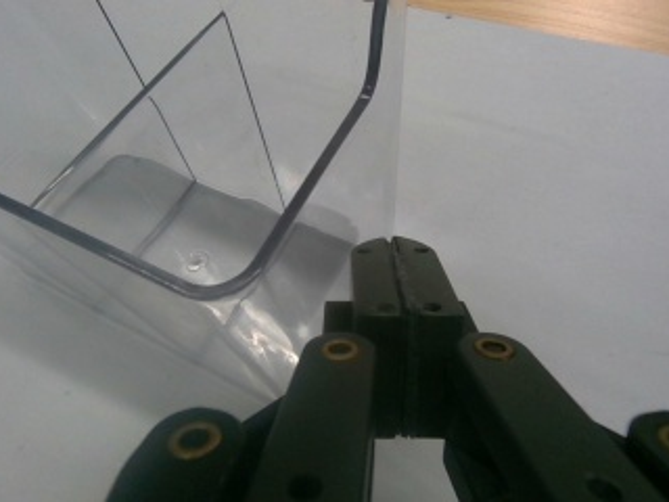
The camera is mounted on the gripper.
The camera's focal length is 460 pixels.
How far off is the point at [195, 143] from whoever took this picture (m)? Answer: 0.192 m
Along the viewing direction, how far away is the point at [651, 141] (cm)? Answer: 17.1 cm
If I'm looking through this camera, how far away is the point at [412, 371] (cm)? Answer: 7.8 cm
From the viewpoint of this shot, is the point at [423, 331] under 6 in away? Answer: yep
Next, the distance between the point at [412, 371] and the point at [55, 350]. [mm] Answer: 128 mm
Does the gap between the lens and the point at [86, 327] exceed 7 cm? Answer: yep
